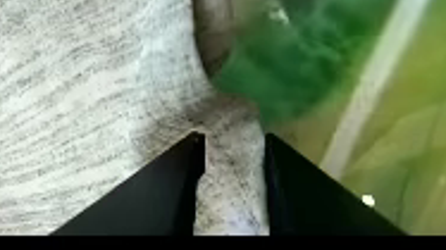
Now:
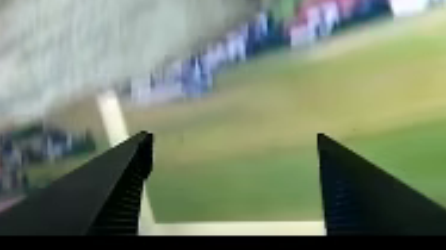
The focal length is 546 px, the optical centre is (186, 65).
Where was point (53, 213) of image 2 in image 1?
on the gripper
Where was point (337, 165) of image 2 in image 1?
on the gripper
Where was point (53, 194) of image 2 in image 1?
on the gripper
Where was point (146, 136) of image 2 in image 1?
on the gripper
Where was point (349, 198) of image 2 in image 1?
on the gripper
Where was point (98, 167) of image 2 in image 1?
on the gripper
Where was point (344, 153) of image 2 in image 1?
on the gripper
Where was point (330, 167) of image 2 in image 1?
on the gripper
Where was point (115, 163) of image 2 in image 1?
on the gripper
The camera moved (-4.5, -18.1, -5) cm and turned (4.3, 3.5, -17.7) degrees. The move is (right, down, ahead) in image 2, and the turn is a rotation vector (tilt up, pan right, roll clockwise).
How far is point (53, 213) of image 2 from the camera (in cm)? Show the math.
Same point in image 1: it moves with the camera, so can't triangulate
Depth ≈ 11.1 cm
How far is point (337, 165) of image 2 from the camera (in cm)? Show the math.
Same point in image 1: it moves with the camera, so can't triangulate
Depth ≈ 14.0 cm
